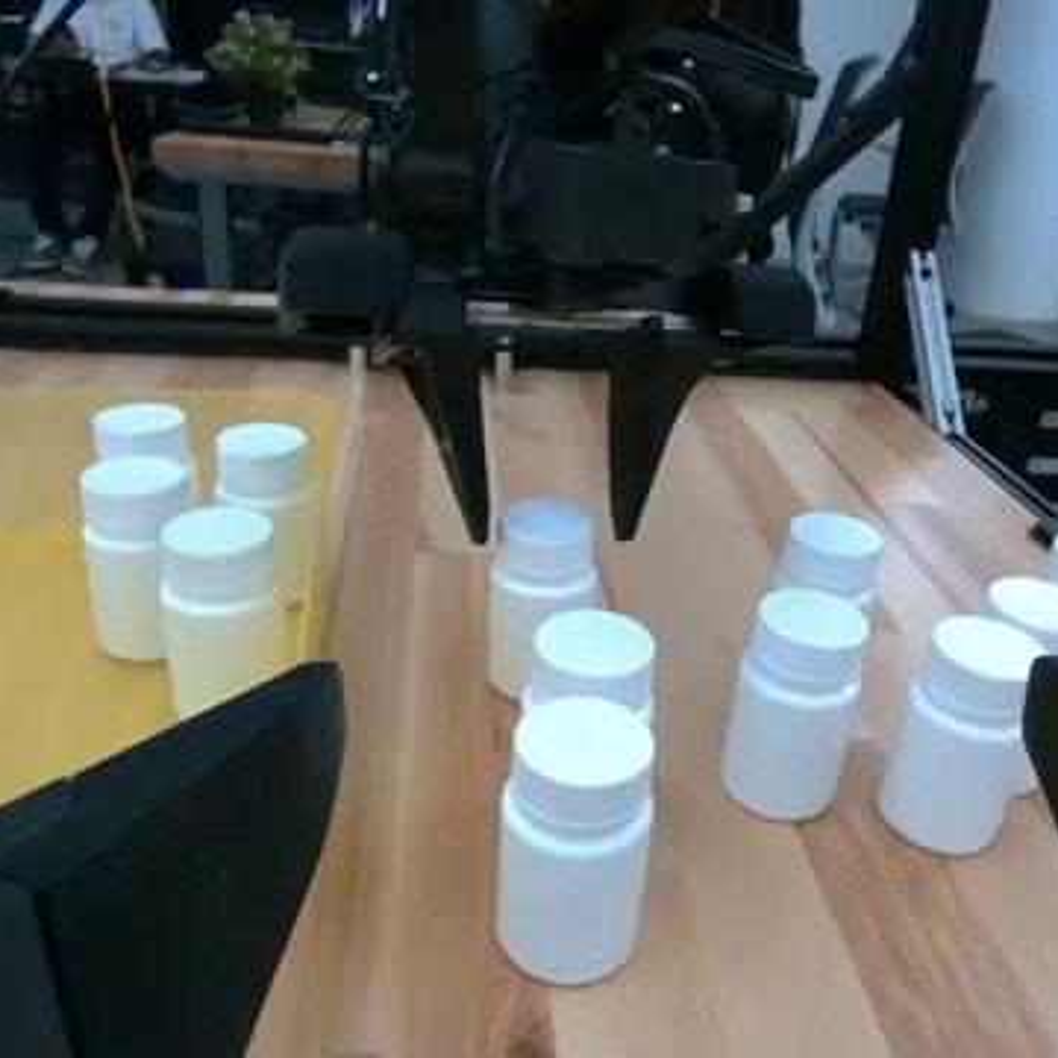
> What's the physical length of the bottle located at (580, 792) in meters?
0.078
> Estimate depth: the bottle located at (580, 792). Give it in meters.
0.226
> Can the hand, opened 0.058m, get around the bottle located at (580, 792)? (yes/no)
Yes
